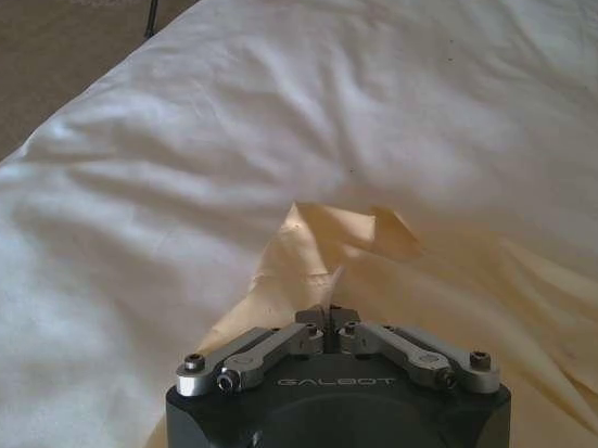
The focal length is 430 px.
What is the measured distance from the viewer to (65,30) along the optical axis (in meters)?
1.488

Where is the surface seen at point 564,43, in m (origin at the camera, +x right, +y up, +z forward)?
(0.300, 0.204, 0.475)

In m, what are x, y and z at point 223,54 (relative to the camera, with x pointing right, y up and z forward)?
(-0.067, 0.149, 0.374)

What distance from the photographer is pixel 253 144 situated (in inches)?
12.52

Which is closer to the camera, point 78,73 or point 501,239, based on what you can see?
point 501,239

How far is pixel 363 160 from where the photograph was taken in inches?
13.12

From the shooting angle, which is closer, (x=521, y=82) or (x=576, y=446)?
(x=576, y=446)

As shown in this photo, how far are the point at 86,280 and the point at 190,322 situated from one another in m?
0.061

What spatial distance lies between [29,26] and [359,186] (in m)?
1.657

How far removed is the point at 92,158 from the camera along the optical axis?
0.289 m

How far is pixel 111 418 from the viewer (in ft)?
0.622

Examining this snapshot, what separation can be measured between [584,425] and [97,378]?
23.0 cm

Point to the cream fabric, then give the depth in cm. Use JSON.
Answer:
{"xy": [331, 246], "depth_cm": 25.5}

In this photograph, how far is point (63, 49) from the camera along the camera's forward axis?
4.652 ft

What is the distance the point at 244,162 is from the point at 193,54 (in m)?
0.135

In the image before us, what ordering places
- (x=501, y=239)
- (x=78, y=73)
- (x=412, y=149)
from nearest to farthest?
(x=501, y=239) < (x=412, y=149) < (x=78, y=73)

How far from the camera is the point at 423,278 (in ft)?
0.787

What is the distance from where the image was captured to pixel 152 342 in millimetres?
214
